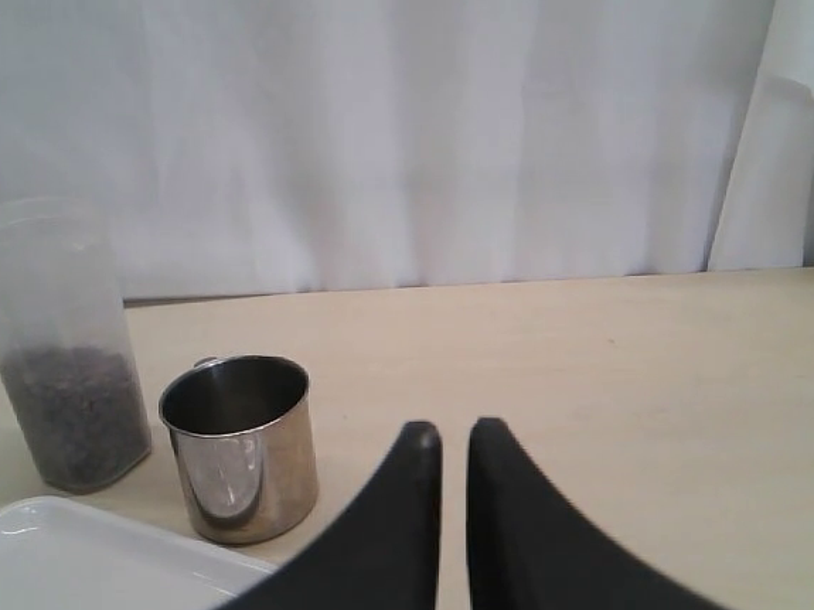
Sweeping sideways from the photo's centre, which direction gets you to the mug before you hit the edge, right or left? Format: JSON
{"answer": "left"}

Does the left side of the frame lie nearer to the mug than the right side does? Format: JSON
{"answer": "yes"}

